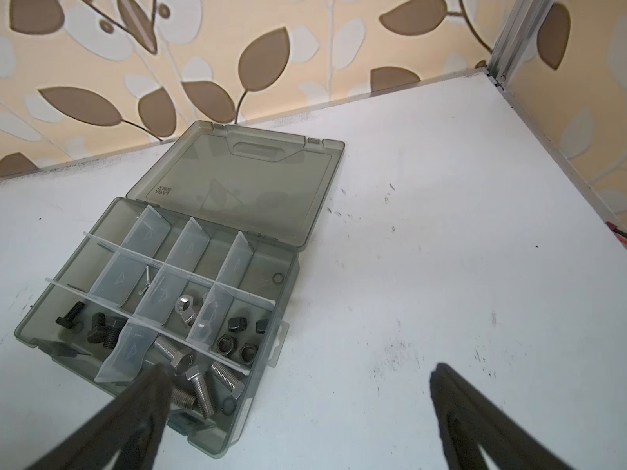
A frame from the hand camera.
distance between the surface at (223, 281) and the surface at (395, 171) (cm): 29
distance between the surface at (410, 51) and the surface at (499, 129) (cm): 20
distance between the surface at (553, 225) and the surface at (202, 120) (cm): 58
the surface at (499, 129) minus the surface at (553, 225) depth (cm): 8
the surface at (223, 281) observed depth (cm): 30
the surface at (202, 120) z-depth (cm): 51
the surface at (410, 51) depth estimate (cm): 47
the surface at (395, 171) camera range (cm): 41
